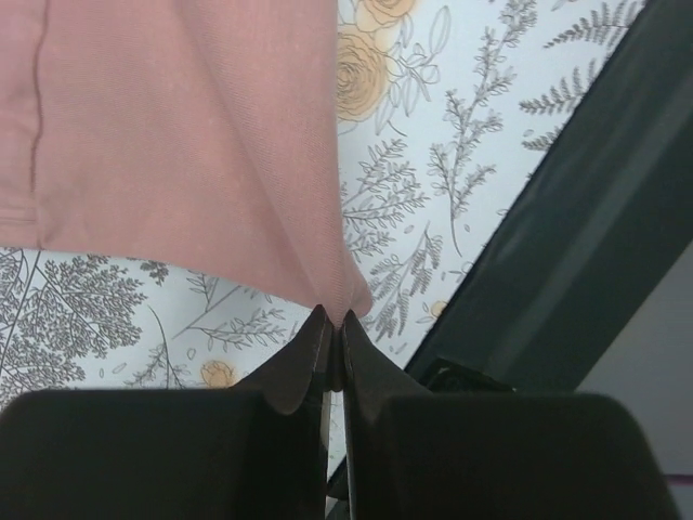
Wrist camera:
(1) How far away from the viewer does the point at <68, 373> sit? Tell me briefly.
Solution: Approximately 22.6 cm.
(2) If I'm looking through this camera, how far away is the point at <500, 237>? Tell me briefly.
Solution: 24.1 cm or so.
(3) From the camera, how far is the point at <597, 307>? Tell me briefly.
Solution: About 27.1 cm from the camera.
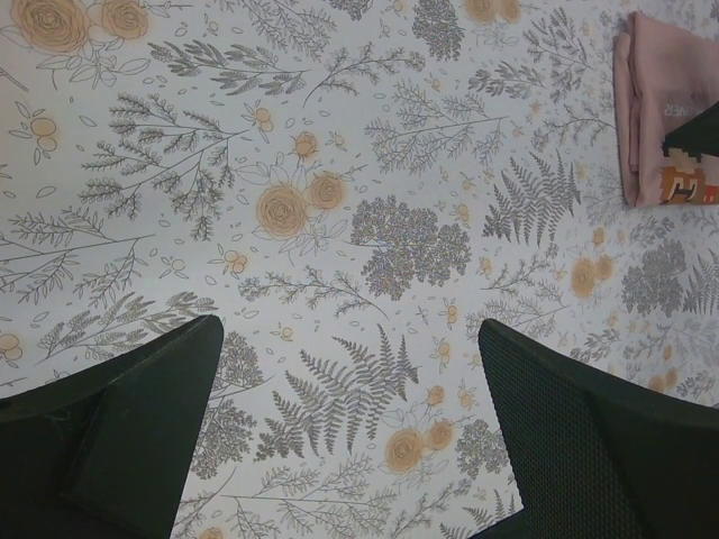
(4) How far away from the viewer does the point at <674, 270> sit? Tell me briefly.
Solution: Approximately 59.7 cm.
(5) If I'm looking through this camera, how far away is the point at <106, 313>? Tell me briefly.
Solution: 28.2 cm or so.
(6) From the camera, how far is the point at <661, 368>? Tell me briefly.
Solution: About 59.0 cm from the camera.
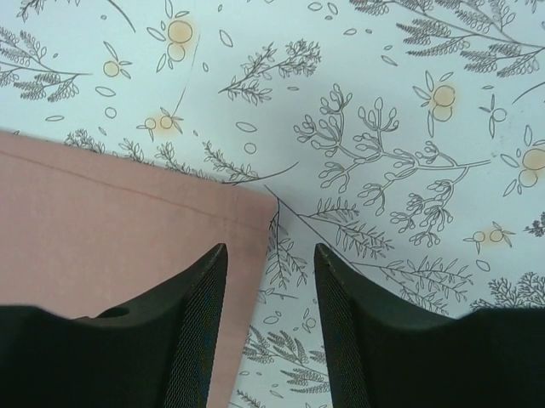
(7) How far away from the viewer does the point at <97, 186> sit? Tell me briefly.
Solution: Approximately 19.0 cm.
(8) If I'm looking through this camera, how far away is the point at <79, 290>? Tell me briefly.
Solution: 20.4 cm or so.
(9) From the camera, how far is the point at <73, 249>? Tell me briefly.
Solution: About 19.9 cm from the camera.
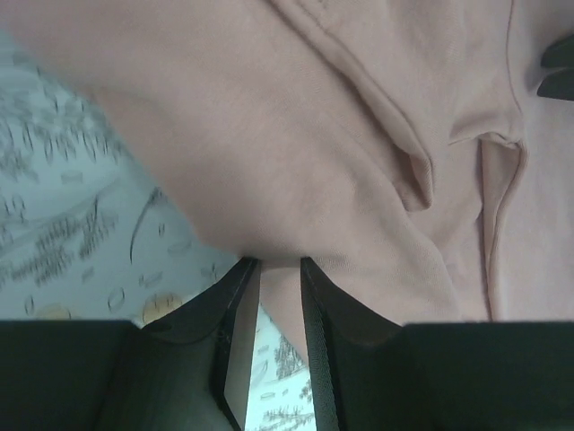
(10) How far away from the viewer does the point at <275, 382> sit? Tell me briefly.
Solution: Approximately 19.3 cm.
(11) If I'm looking through this camera, how far away is the point at <114, 107>? Tell me briefly.
Solution: 10.6 cm or so.
(12) From the camera, how far is the point at <478, 46>? Tell me briefly.
Solution: About 15.6 cm from the camera.
